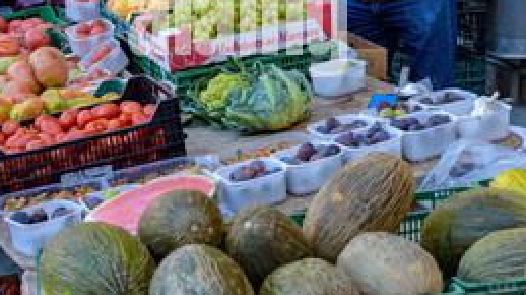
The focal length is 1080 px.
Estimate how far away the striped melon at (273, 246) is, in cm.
235.7
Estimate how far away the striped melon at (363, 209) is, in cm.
252.9
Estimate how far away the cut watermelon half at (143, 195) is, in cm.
295.1
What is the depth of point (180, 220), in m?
2.447
